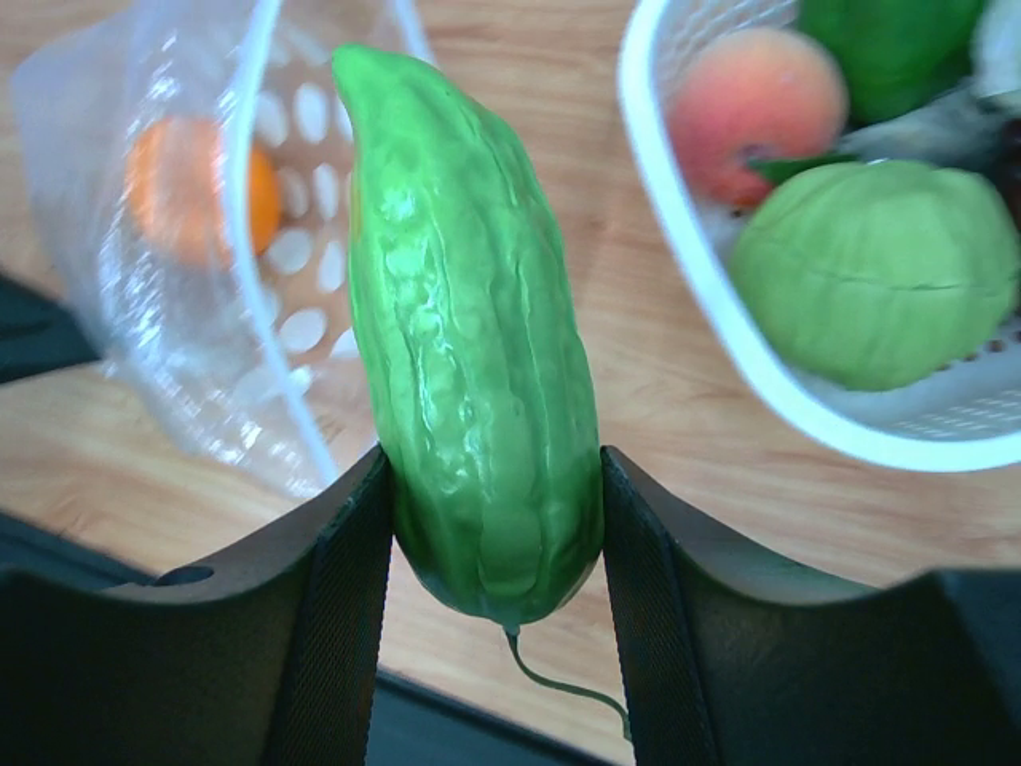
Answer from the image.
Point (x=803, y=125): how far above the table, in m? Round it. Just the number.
0.07

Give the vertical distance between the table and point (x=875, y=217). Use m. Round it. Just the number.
0.10

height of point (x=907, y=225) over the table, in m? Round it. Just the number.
0.10

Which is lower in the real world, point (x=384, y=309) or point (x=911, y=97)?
point (x=911, y=97)

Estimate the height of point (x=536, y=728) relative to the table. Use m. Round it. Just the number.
0.00

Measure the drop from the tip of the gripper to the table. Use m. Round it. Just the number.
0.17

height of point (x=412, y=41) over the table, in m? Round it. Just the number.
0.00

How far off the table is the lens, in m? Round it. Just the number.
0.32

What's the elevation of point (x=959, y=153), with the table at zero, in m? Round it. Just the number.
0.05

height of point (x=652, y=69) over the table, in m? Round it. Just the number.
0.08

